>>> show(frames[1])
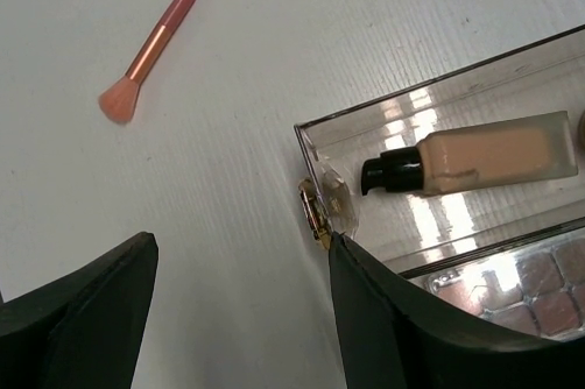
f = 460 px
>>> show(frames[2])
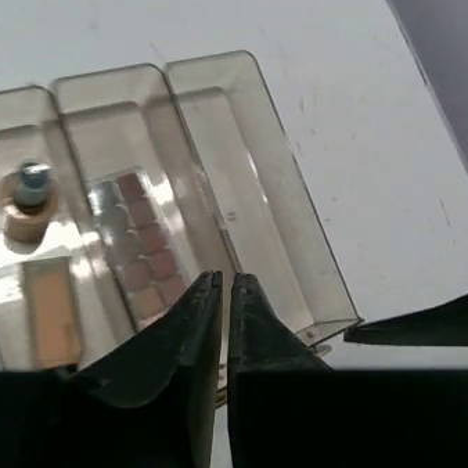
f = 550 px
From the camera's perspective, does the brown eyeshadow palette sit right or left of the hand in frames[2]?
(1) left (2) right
1
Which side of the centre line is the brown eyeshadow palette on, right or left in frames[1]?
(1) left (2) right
2
